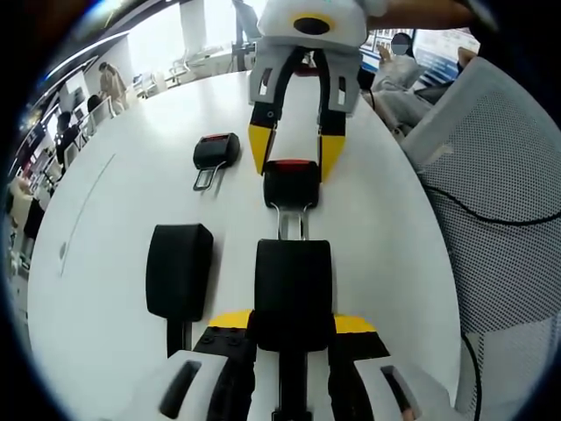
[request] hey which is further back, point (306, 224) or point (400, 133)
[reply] point (400, 133)
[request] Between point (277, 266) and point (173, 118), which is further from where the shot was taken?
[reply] point (173, 118)
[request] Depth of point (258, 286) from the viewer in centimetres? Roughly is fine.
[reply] 11
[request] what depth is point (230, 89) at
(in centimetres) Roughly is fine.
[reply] 36
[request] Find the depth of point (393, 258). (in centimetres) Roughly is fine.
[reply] 15
